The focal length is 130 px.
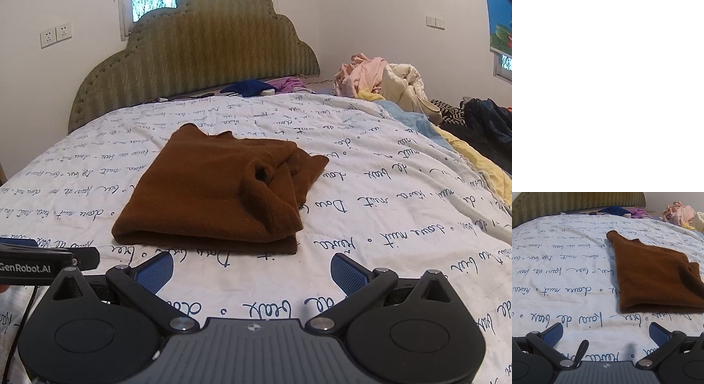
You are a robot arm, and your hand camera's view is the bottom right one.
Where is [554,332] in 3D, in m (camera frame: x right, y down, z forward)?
(-0.051, 0.041, 0.114)

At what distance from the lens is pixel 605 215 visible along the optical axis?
648mm

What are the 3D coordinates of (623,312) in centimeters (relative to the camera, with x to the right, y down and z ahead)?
(2.5, 4.0, 21.5)

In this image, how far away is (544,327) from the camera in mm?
180

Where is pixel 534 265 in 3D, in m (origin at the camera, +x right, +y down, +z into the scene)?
(-0.186, -0.057, 0.298)

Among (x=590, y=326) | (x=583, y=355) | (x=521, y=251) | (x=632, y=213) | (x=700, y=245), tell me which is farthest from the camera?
(x=632, y=213)

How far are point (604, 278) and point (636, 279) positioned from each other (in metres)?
0.076

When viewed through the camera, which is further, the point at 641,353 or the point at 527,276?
the point at 527,276

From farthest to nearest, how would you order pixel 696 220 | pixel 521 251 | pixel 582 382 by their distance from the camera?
pixel 696 220 > pixel 521 251 > pixel 582 382

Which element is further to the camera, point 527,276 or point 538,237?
point 538,237

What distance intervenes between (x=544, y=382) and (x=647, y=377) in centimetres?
4.5

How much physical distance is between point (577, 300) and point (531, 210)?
3.414 feet

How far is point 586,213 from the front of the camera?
107.9 cm

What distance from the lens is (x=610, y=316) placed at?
0.688 ft

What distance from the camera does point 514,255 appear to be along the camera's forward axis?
0.322 metres

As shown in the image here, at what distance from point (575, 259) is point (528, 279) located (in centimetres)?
12.7

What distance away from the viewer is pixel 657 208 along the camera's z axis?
1.911 m

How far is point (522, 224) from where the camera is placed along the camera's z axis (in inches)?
24.04

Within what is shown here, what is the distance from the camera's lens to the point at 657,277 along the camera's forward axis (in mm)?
248

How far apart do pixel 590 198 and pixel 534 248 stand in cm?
116.6

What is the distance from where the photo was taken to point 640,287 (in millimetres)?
218

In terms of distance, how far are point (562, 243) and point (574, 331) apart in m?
0.309
